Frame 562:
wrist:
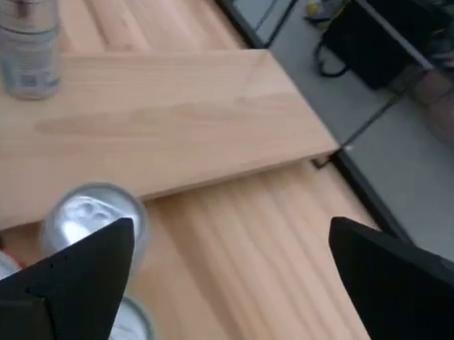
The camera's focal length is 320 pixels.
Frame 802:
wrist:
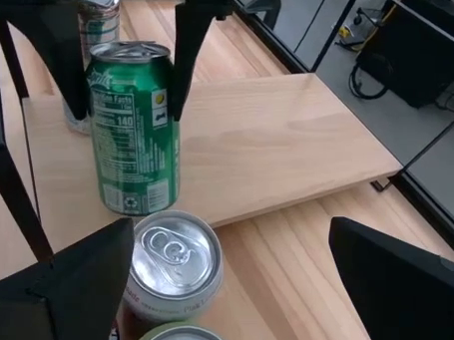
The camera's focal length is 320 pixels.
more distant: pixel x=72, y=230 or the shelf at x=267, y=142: The shelf at x=267, y=142.
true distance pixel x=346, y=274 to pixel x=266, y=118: 1.1ft.
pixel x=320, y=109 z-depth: 1.5ft.
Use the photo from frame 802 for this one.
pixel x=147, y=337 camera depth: 0.5ft.
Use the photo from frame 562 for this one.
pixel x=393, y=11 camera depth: 7.0ft.
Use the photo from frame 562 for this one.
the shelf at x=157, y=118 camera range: 1.2ft.
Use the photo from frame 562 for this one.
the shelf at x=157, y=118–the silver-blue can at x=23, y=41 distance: 0.5ft.
